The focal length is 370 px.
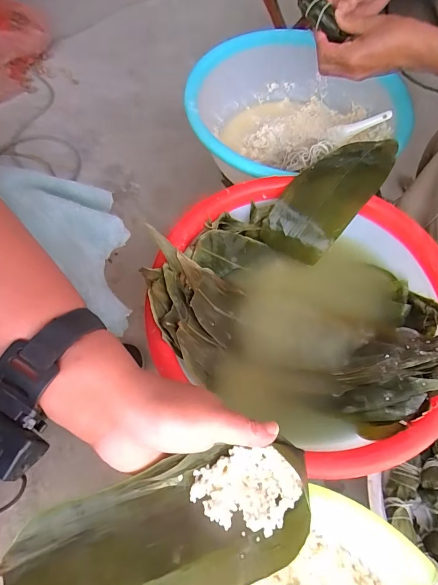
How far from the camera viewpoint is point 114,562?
25.3 centimetres

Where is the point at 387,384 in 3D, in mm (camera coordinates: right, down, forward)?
(189, 103, 414)

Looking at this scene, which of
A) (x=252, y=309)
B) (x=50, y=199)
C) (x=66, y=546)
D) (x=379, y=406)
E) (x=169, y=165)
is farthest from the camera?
(x=169, y=165)

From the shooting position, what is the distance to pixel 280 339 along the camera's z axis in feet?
1.541

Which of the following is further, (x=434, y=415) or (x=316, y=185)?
(x=316, y=185)

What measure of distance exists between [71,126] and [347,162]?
963 millimetres

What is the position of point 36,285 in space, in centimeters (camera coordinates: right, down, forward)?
(-12.7, -0.5, 25.7)

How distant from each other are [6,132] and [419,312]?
1.256 metres

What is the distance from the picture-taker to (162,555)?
260mm

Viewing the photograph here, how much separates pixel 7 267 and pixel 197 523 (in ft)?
0.748

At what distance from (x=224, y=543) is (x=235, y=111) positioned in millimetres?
722

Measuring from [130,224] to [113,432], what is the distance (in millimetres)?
823

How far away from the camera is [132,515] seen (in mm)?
274

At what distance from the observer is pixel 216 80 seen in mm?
670

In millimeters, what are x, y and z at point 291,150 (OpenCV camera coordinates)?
(113, -221, 572)

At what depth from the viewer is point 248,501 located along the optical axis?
11.15 inches

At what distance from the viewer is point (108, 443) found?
0.808ft

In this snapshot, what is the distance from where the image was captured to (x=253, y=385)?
1.492ft

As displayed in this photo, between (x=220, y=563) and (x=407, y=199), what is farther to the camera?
(x=407, y=199)

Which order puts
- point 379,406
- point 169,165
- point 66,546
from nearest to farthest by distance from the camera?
point 66,546 < point 379,406 < point 169,165

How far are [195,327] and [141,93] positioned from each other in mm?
1035

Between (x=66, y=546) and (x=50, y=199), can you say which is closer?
(x=66, y=546)

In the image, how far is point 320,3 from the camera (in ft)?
1.524
